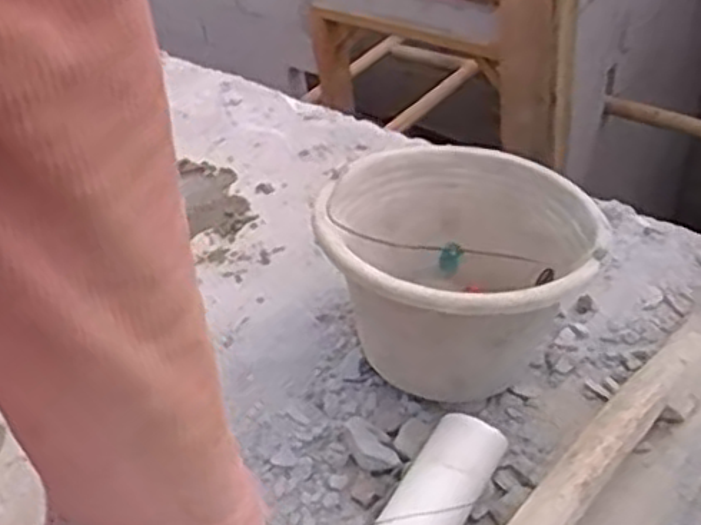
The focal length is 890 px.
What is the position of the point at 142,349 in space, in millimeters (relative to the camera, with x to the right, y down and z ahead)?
(-73, 31, 314)

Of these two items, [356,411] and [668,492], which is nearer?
[668,492]

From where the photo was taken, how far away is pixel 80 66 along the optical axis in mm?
259

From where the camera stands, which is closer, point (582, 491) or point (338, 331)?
point (582, 491)

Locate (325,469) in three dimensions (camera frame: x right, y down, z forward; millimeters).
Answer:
(-22, 185, 792)

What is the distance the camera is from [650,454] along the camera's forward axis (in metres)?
0.730

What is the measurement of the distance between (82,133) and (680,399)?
61.5 centimetres

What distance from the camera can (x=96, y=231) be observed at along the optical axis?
28.3cm

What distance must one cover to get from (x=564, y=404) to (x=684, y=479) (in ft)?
0.547

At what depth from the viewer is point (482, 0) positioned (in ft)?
8.822

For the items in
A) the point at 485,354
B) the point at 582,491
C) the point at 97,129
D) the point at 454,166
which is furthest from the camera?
the point at 454,166

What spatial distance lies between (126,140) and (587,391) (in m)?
0.661

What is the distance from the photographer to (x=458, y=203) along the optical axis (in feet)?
3.029

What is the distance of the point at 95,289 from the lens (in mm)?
297

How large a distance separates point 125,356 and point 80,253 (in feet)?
0.139

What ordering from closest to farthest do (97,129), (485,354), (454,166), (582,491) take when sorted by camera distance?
(97,129)
(582,491)
(485,354)
(454,166)

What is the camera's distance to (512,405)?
82.9 centimetres

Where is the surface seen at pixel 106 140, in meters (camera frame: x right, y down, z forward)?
(-0.074, -0.037, 0.270)

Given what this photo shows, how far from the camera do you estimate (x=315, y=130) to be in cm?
117.7

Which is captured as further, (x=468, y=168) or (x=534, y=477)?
(x=468, y=168)

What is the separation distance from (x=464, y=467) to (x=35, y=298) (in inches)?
19.67

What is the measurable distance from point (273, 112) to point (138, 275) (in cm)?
92.8

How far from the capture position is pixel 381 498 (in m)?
0.764
